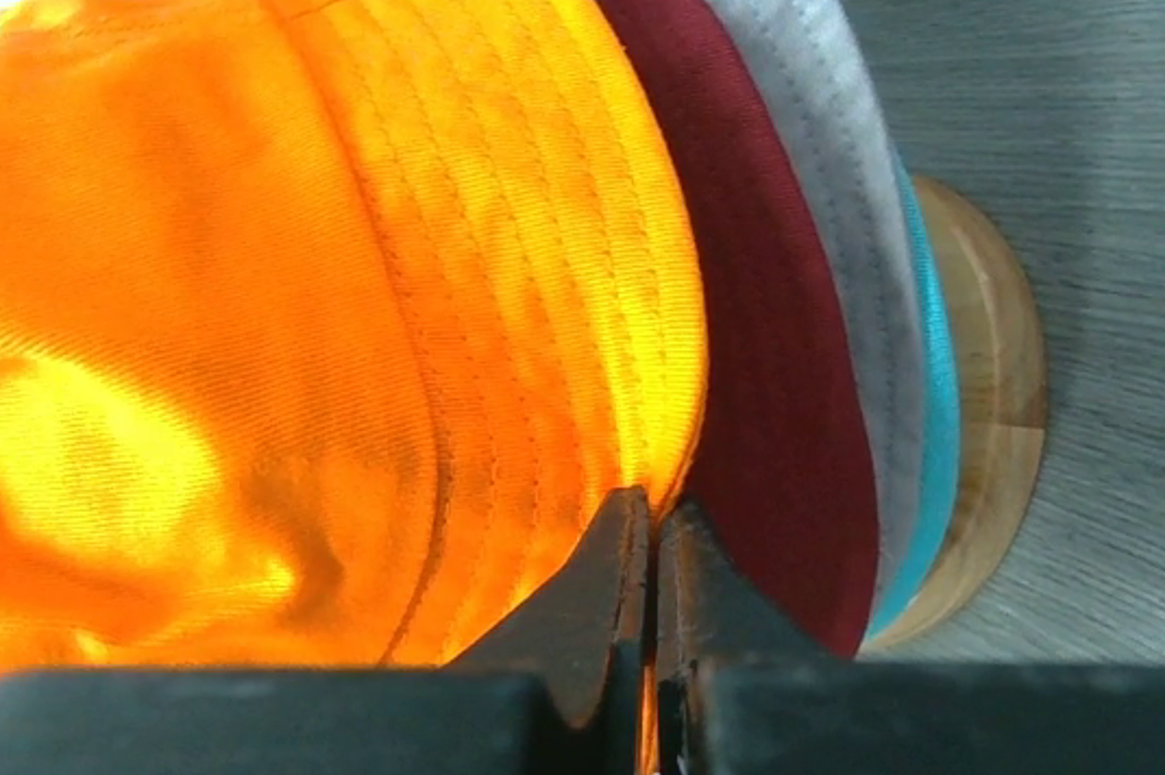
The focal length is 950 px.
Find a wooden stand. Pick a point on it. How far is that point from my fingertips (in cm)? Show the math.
Where the fingertips would meet: pixel (650, 511), depth ≈ 14.9 cm
Wooden stand: pixel (991, 310), depth ≈ 24.7 cm
Ahead = object depth - fingertip depth = 24.7 - 14.9 = 9.8 cm
Right of the fingertips ≈ 8.8 cm
Down from the fingertips ≈ -4.1 cm
Total distance = sqrt(ahead^2 + right^2 + down^2) = sqrt(9.8^2 + 8.8^2 + (-4.1)^2) = 13.8 cm
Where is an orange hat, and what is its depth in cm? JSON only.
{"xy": [236, 329], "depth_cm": 12.8}
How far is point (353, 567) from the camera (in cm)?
13.1
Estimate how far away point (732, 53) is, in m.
0.147
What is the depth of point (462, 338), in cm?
13.6
